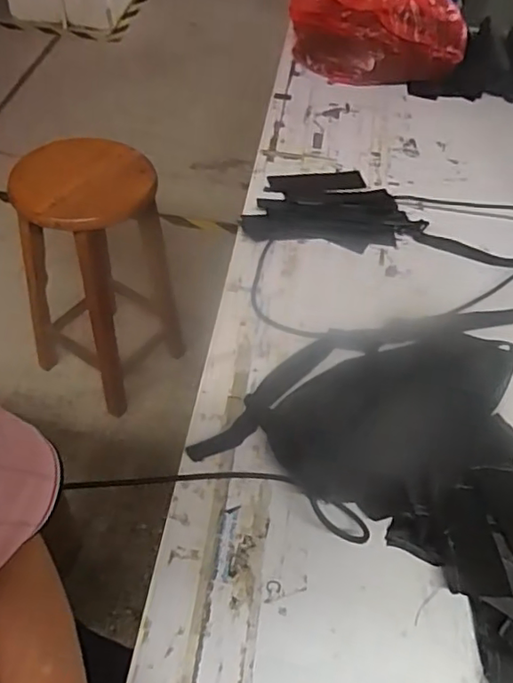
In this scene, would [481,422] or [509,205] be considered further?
[509,205]

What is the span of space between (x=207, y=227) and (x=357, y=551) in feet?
5.506

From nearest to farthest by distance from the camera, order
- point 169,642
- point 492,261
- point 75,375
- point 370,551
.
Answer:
point 169,642, point 370,551, point 492,261, point 75,375

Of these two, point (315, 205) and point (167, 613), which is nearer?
point (167, 613)

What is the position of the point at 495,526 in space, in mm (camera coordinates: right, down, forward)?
(219, 170, 533)

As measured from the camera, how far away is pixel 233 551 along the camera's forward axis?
0.513 meters

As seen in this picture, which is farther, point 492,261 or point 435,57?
point 435,57

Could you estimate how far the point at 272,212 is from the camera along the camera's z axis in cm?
83.7

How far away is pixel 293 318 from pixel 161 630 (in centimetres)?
37.4

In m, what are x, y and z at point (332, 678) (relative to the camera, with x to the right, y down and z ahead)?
(0.060, 0.266, 0.454)

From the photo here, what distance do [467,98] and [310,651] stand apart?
3.392 ft

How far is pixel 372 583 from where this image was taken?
50.1 centimetres

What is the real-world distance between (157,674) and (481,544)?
0.297 m

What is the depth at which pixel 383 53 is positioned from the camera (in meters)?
1.102

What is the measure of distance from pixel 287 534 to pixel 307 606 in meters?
0.064

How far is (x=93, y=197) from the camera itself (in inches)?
44.07

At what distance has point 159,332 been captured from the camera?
157.2 cm

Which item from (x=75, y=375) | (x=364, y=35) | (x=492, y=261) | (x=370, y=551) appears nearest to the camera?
(x=370, y=551)

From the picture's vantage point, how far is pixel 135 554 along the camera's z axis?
1.271 metres

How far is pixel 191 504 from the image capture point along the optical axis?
1.764 ft

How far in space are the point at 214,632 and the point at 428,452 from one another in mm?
264

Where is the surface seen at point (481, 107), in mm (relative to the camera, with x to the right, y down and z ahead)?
(422, -439, 1106)

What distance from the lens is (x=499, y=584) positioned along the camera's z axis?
488mm
